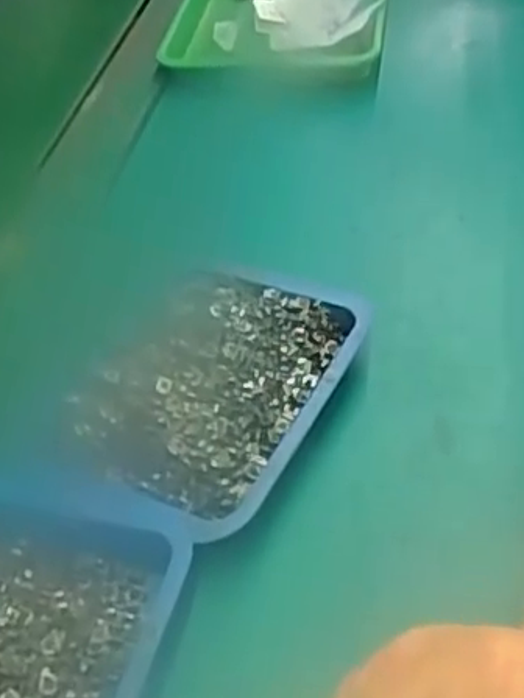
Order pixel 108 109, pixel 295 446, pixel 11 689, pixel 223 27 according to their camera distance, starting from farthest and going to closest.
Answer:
pixel 223 27 → pixel 108 109 → pixel 295 446 → pixel 11 689

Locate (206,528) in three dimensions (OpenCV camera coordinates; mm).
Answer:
(-22, 71, 364)

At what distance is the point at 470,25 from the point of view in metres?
0.780

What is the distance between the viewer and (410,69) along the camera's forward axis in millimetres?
789

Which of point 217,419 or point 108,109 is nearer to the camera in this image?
point 217,419

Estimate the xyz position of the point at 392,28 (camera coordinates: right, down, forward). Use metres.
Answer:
(0.115, -0.283, 0.785)

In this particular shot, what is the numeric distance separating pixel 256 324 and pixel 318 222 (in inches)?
10.80

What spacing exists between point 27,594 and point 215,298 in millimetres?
163

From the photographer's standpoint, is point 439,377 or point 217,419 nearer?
point 217,419

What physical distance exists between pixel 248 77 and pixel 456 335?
28.3cm

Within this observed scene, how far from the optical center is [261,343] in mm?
420

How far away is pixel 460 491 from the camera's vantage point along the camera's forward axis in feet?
1.293

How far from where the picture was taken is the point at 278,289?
457 mm

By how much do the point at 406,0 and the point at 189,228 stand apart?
297 millimetres

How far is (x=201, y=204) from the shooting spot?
67.8 centimetres

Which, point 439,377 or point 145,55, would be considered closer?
point 439,377

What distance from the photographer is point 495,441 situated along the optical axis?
0.408 meters

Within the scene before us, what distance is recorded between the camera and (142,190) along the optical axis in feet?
2.211

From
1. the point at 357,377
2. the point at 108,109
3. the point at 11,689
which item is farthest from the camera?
the point at 108,109

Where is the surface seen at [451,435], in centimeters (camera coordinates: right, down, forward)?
(8.6, 3.9, 41.3)

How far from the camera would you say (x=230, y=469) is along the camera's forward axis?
381mm

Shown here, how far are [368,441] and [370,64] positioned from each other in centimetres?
34.0

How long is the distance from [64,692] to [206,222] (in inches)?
16.79
